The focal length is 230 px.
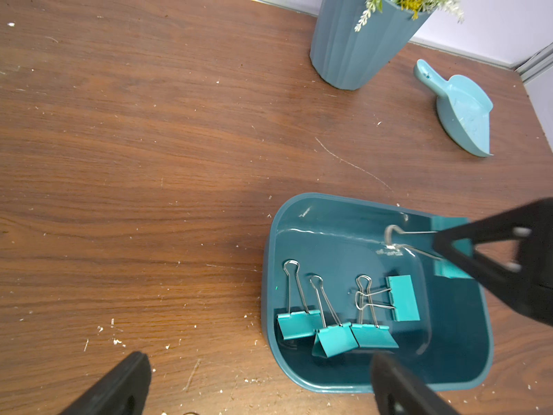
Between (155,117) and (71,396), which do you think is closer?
(71,396)

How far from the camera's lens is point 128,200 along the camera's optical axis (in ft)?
0.785

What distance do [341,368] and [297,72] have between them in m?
0.386

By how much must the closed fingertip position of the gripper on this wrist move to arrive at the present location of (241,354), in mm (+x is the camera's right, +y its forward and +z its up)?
(-29, 136, -85)

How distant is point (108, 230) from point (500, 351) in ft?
1.728

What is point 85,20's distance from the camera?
292mm

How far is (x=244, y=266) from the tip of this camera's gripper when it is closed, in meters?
0.169

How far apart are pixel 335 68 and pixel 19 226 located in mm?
427

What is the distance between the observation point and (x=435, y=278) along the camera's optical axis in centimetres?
31.8

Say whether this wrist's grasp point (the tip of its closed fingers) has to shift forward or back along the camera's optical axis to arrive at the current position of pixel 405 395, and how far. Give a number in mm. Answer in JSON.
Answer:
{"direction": "back", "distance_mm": 21}

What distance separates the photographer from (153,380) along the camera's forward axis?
0.197 m

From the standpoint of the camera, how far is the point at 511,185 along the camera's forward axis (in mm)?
483

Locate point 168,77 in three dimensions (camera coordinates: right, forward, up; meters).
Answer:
(-0.144, 0.306, 0.159)

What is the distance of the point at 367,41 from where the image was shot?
325mm

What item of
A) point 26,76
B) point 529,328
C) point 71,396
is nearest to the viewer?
point 71,396

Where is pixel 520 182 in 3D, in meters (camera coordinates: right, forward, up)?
(0.467, 0.495, 0.043)

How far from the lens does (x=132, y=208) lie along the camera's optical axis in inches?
9.38

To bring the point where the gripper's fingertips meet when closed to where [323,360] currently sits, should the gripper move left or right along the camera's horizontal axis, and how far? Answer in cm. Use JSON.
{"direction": "right", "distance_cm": 5.6}

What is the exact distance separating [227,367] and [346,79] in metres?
0.402

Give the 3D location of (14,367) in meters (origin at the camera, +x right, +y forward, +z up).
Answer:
(-0.218, 0.167, -0.123)

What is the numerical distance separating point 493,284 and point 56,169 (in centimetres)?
38.8

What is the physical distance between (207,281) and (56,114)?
0.791 feet

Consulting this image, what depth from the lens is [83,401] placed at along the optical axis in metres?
0.059

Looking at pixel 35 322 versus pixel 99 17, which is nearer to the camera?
pixel 35 322

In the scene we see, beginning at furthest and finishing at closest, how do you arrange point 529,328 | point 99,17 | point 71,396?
point 529,328
point 99,17
point 71,396

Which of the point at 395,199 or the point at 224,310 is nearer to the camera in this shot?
the point at 224,310

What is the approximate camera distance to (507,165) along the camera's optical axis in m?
0.499
